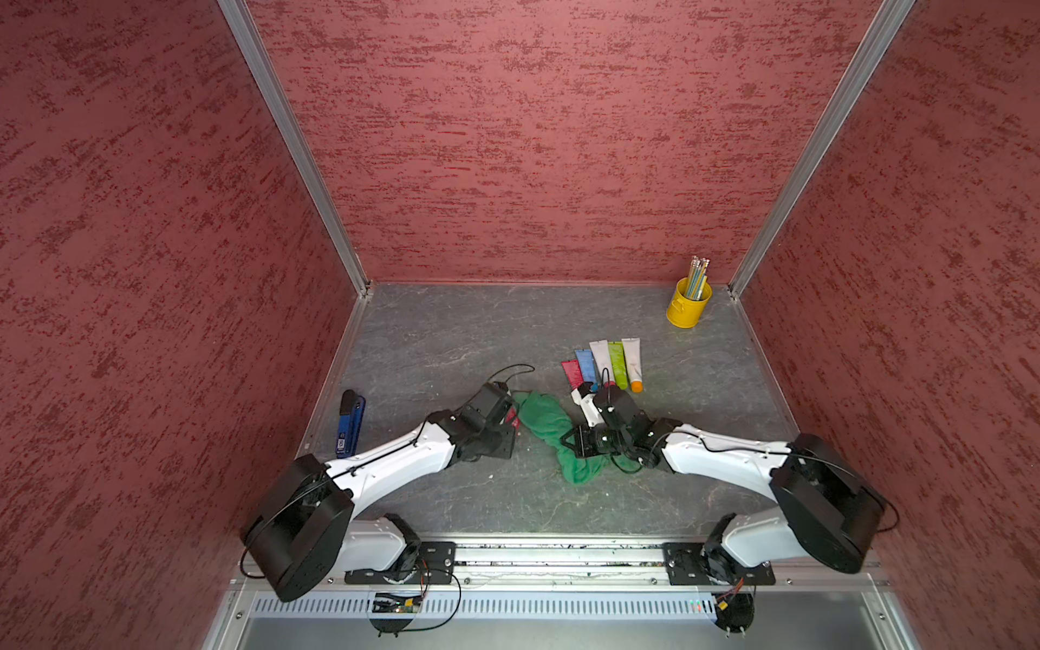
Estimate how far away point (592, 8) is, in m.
0.72
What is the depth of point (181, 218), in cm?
62.5
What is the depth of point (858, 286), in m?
0.81
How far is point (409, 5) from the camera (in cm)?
71.6
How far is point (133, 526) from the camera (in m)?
0.56
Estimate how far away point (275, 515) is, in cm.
43.6
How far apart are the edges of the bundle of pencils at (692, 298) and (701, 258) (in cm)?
11.2
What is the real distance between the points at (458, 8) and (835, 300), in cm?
97.8
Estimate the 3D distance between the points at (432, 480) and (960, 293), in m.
1.01
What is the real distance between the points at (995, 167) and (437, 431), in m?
0.91
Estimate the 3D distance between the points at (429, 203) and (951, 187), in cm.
103.5
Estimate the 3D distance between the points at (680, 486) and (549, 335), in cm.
49.8
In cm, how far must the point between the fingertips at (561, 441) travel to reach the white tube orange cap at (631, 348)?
35.6
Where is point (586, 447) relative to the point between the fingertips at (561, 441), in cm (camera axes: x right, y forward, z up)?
4.1, -9.4, 1.8
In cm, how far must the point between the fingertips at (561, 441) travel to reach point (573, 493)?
10.8
